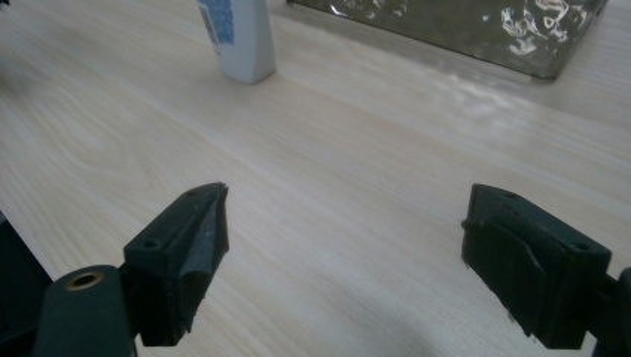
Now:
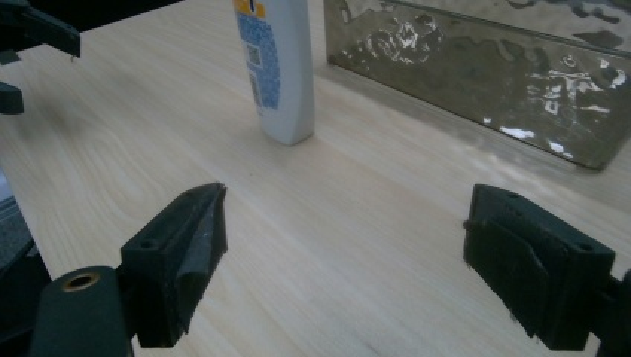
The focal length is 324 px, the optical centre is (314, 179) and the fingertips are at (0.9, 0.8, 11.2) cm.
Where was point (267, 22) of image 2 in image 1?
out of view
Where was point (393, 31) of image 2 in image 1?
out of view
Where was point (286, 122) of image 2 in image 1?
[244, 58]
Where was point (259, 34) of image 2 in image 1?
out of view
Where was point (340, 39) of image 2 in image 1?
out of view
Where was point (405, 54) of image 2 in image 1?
out of view
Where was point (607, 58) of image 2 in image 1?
out of view
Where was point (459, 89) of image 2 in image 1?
[418, 15]
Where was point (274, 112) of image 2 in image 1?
[231, 48]
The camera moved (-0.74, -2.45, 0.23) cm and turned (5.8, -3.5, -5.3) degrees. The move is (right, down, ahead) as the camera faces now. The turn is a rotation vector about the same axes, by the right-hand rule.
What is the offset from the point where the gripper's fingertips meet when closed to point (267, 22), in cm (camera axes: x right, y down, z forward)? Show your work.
Match in image 1: out of view, so can't triangulate
Estimated depth: about 18.7 cm
Right of the camera = (x - centre x) * depth / focal length = (267 - 314) * 18.7 / 324 = -2.7 cm
Down from the camera = (y - centre y) * depth / focal length = (22 - 179) * 18.7 / 324 = -9.1 cm
From the fingertips = (right, down, depth) - fingertips = (-2.7, -9.1, 18.7) - (0.9, 0.8, 11.2) = (-3.6, -9.9, 7.5) cm
Between the fingers? no
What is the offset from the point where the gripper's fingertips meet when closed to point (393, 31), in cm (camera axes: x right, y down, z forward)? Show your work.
Match in image 1: out of view, so can't triangulate
Estimated depth: about 26.2 cm
Right of the camera = (x - centre x) * depth / focal length = (393 - 314) * 26.2 / 324 = 6.4 cm
Down from the camera = (y - centre y) * depth / focal length = (31 - 179) * 26.2 / 324 = -12.0 cm
From the fingertips = (right, down, depth) - fingertips = (6.4, -12.0, 26.2) - (0.9, 0.8, 11.2) = (5.5, -12.8, 15.0) cm
Between the fingers? no
